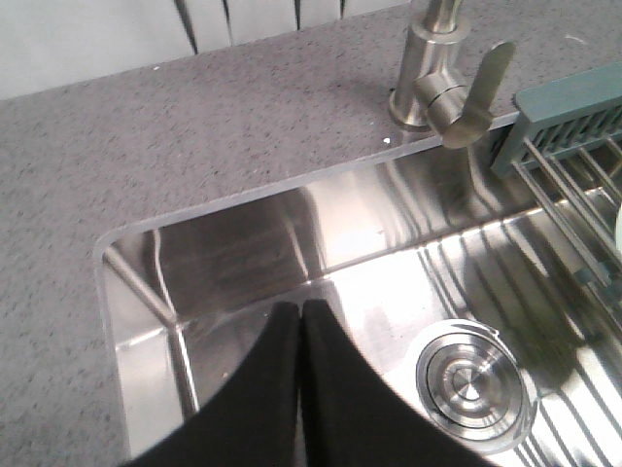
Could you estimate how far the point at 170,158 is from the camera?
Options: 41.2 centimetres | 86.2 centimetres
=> 41.2 centimetres
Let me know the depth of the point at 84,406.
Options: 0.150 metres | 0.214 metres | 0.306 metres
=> 0.306 metres
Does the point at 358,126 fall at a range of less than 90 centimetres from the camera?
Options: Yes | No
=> Yes
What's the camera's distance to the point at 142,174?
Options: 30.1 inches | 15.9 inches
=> 15.9 inches
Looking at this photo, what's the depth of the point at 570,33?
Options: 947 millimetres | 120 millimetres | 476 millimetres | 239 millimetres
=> 476 millimetres
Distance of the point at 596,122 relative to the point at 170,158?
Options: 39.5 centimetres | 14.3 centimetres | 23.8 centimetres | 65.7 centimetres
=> 39.5 centimetres
